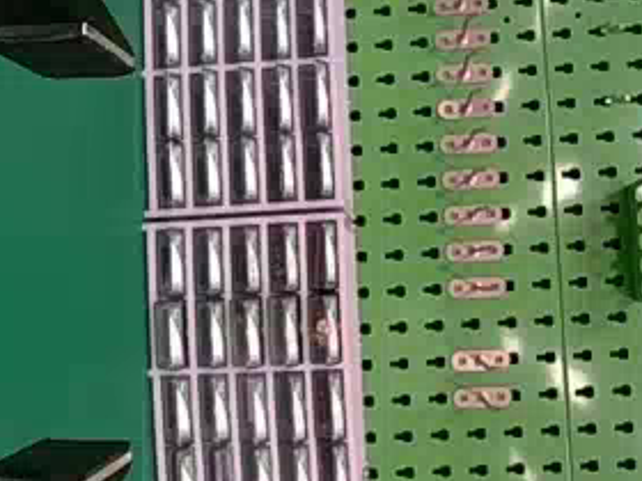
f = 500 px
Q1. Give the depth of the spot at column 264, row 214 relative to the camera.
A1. 22 inches

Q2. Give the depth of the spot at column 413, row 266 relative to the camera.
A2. 27 inches

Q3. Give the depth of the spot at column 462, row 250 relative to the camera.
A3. 26 inches

